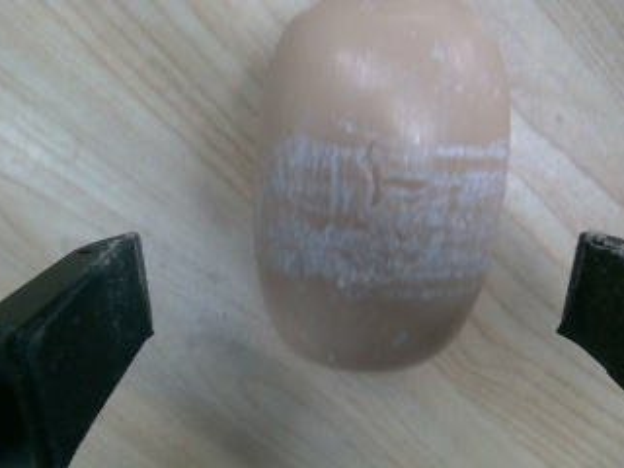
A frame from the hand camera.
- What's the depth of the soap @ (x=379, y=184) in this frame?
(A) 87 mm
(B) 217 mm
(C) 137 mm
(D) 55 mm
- (A)
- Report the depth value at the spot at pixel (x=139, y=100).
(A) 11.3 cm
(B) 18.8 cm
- (A)
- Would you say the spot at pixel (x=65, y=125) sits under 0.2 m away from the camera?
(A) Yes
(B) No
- (A)
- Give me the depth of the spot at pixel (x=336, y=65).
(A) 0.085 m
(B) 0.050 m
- (A)
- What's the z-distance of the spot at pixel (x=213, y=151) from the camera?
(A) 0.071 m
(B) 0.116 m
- (B)
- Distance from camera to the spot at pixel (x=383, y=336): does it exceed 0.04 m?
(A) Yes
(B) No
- (A)
